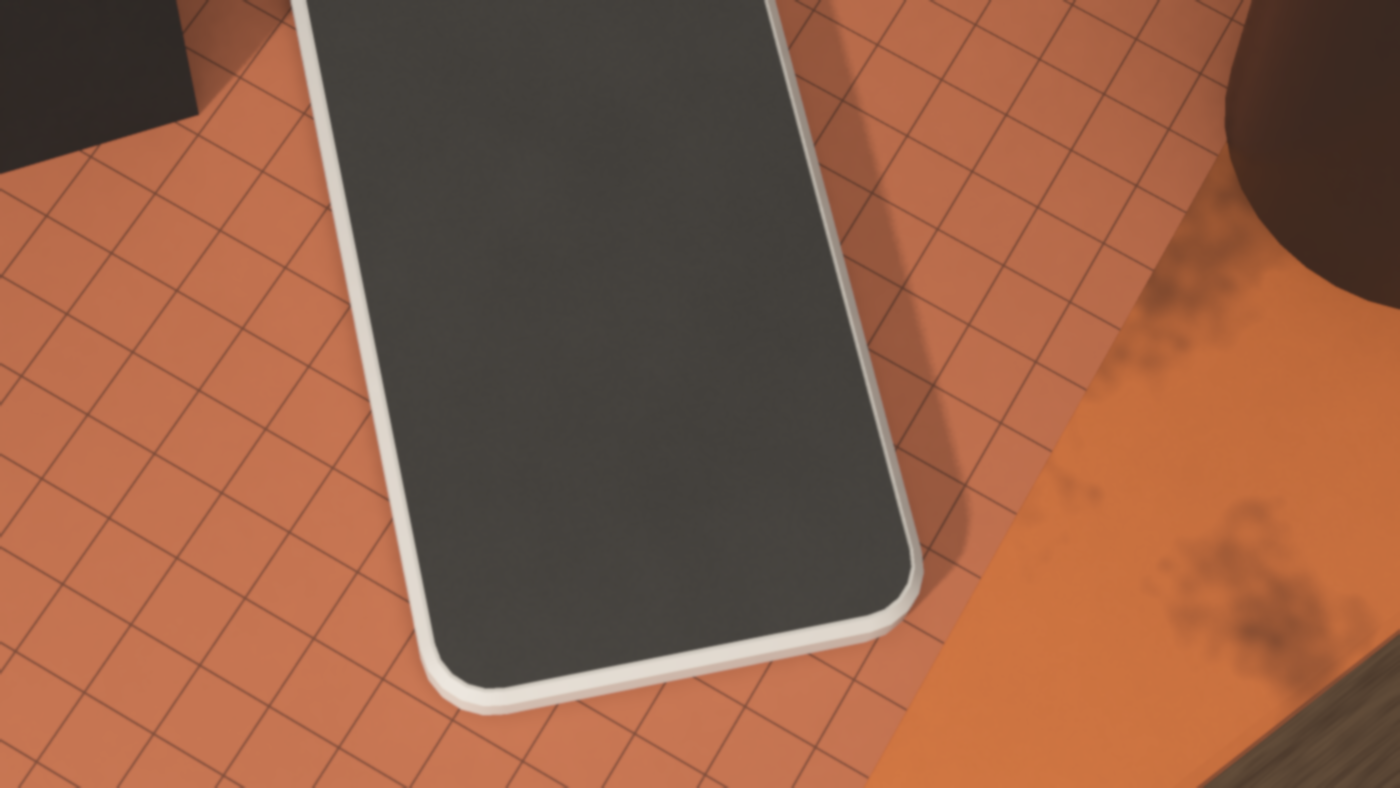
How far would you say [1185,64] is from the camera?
1.411ft

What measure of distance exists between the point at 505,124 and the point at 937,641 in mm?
100

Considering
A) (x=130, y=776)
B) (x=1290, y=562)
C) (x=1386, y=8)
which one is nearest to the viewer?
(x=1386, y=8)

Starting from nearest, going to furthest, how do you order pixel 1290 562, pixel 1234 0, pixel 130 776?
pixel 130 776, pixel 1290 562, pixel 1234 0

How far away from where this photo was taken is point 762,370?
0.397 m

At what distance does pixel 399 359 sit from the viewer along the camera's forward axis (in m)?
0.393

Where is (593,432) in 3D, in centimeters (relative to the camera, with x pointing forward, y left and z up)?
(39.1, 1.5, -0.5)

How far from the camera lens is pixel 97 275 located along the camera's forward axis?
1.321 feet

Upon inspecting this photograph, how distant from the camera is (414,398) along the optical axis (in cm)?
39.1

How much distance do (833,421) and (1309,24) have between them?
8.7 cm

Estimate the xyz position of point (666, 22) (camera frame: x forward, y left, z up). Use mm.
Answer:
(416, 5, 56)

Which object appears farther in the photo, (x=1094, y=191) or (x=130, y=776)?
(x=1094, y=191)

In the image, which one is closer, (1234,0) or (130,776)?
(130,776)

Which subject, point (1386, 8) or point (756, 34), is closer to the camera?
point (1386, 8)

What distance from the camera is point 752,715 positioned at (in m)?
0.387

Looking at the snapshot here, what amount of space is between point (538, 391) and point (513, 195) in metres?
0.031

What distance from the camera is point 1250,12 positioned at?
1.329ft

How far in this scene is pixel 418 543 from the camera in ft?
1.257

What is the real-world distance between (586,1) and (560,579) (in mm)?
92

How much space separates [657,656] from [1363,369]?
11.8 cm

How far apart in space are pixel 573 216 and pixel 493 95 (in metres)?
0.023

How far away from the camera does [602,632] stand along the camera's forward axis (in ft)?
1.249

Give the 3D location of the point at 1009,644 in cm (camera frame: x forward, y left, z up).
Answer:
(39.4, -4.5, -3.6)
